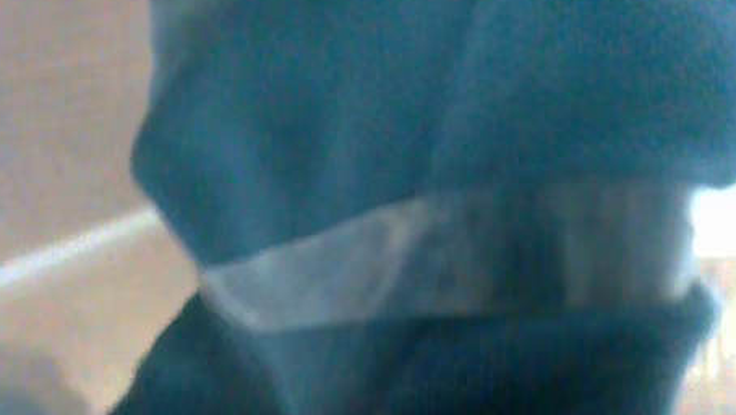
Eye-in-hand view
distance camera to the point at <232, 60>:
16.8cm
the point at <735, 154> depth:
12.0cm
spatial distance the point at <735, 154> to the point at <195, 23>:
15.8cm
the point at <514, 383> camera distance:
9.1cm
